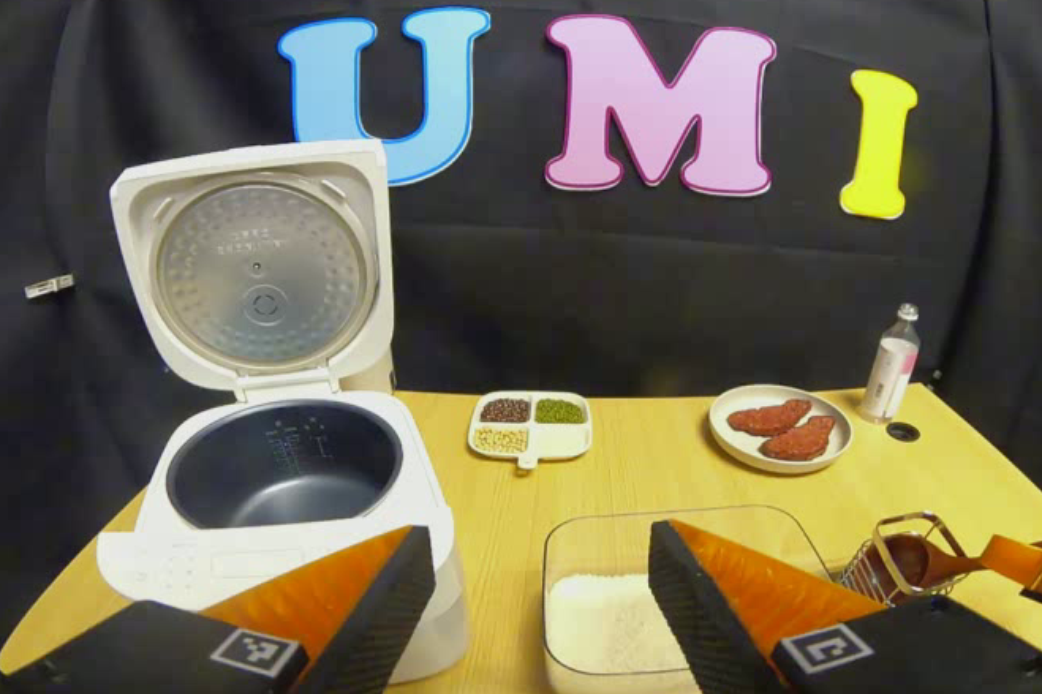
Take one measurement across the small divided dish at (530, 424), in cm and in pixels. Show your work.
True span ≈ 16.5 cm
Edge pixels: (468, 429), (592, 429)
Span in pixels = 592 - 468 = 124 px
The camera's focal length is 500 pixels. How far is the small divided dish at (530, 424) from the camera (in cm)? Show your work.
Depth = focal length · true span / span in pixels = 500 · 16.5 / 124 = 66.5 cm
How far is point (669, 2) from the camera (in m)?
0.614
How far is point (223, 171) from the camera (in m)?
0.340
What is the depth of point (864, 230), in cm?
73.1
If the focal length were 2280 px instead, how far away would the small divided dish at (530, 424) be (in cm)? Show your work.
Depth = focal length · true span / span in pixels = 2280 · 16.5 / 124 = 303.4 cm
